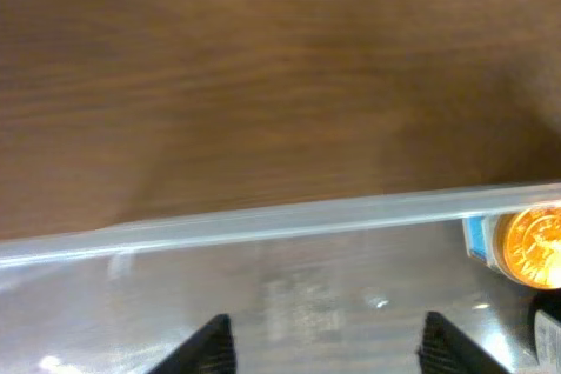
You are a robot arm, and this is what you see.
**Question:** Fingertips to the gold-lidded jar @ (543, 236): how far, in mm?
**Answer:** 121

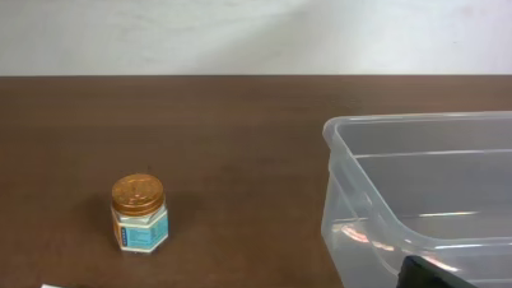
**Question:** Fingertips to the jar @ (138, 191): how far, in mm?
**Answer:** 219

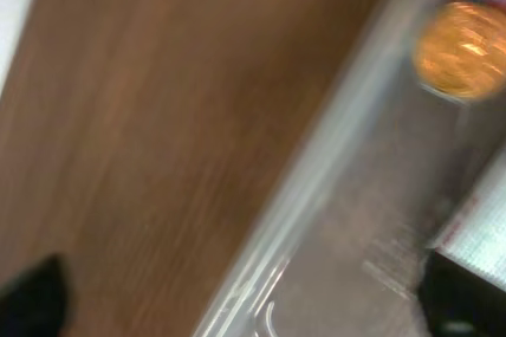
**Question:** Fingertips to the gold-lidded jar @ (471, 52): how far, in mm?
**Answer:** 142

